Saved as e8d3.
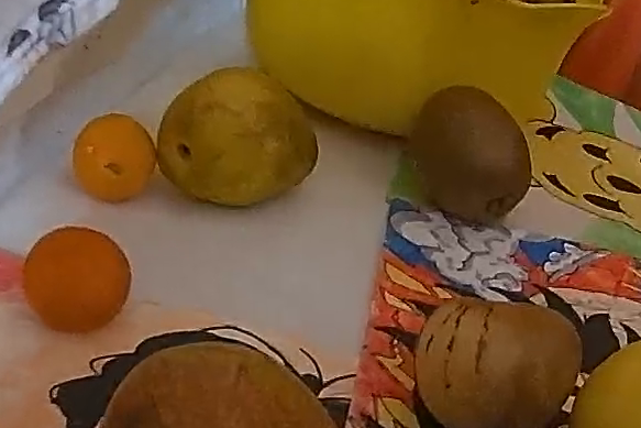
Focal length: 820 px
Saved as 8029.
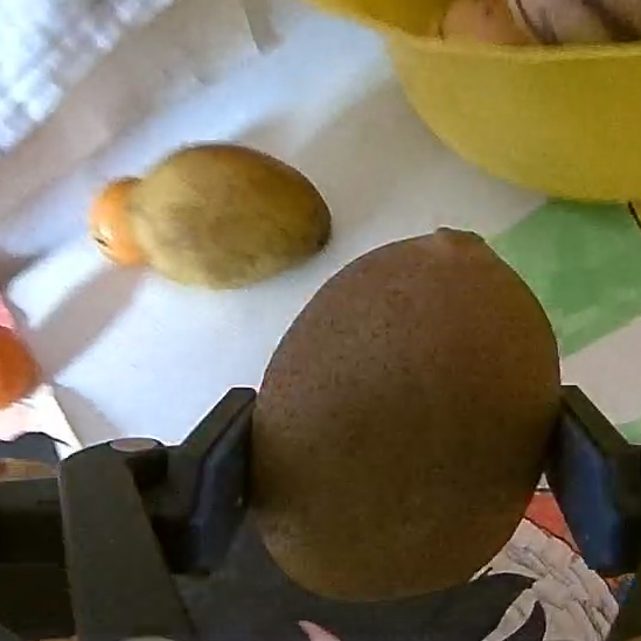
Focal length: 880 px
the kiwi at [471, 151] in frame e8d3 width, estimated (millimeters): 58
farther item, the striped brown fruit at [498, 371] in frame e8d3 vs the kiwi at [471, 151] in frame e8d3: kiwi
